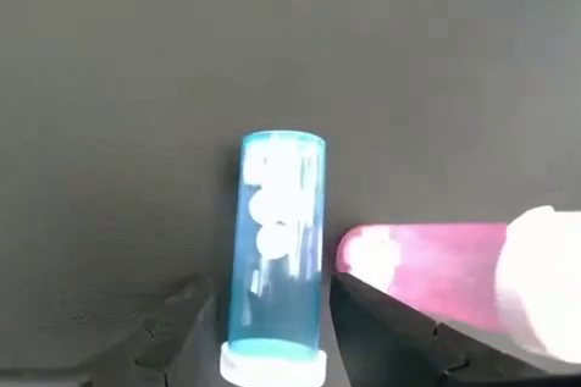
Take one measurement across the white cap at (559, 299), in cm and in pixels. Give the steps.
Actual span ≈ 2.7 cm
Edge pixels: (559, 211), (559, 359)
Apparent span = 359 - 211 = 148 px
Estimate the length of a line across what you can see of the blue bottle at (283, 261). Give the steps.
Actual span ≈ 2.1 cm
Edge pixels: (233, 261), (320, 261)
Apparent span = 320 - 233 = 87 px
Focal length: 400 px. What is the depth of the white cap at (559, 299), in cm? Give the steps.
Distance = focal length · actual span / apparent span = 400 · 2.7 / 148 = 7.3 cm
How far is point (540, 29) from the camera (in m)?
0.160
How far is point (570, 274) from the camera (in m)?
0.072
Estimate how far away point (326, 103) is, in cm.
12.7
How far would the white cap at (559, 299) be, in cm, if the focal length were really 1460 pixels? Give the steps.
Distance = focal length · actual span / apparent span = 1460 · 2.7 / 148 = 26.6 cm
